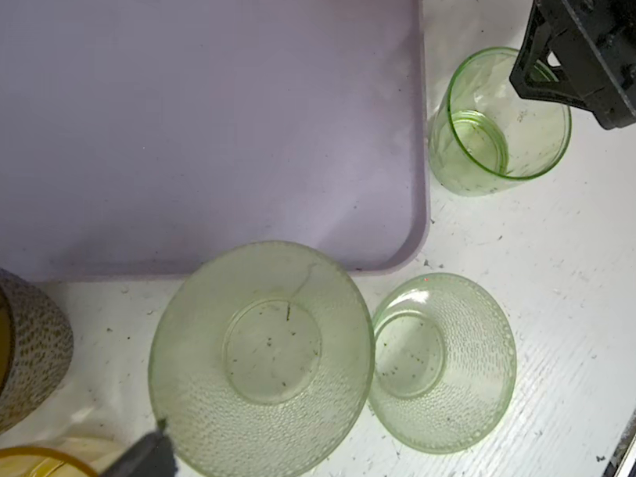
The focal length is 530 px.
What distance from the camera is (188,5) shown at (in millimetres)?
348

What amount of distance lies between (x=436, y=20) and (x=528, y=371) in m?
0.232

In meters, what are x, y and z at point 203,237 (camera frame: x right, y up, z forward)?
(-0.062, 0.003, 0.326)

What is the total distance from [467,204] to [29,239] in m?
0.249

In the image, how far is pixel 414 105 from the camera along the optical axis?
0.345 meters

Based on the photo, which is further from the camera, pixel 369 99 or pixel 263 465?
pixel 369 99

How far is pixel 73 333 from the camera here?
320 mm

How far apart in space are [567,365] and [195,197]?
249mm

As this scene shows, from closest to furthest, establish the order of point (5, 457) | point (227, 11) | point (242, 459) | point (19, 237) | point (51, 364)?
point (242, 459) < point (5, 457) < point (51, 364) < point (19, 237) < point (227, 11)

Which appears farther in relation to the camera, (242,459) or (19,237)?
(19,237)

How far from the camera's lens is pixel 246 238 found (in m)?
0.327

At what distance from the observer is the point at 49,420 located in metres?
0.313

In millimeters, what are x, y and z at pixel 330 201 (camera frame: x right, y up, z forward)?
(10, 23, 333)

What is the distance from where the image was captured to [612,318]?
1.091ft

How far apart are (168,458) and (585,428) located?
0.298 metres

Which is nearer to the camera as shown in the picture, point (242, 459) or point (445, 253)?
point (242, 459)

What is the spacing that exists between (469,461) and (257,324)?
0.585 ft

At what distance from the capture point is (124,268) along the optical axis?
0.322m

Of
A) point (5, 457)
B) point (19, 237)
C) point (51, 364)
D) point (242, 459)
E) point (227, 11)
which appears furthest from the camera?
point (227, 11)

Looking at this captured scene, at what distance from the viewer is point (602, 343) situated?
1.083 feet

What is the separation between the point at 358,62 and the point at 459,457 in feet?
0.778

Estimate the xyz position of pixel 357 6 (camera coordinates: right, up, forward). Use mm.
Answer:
(27, 151, 353)

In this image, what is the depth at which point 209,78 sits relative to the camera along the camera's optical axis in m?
0.341
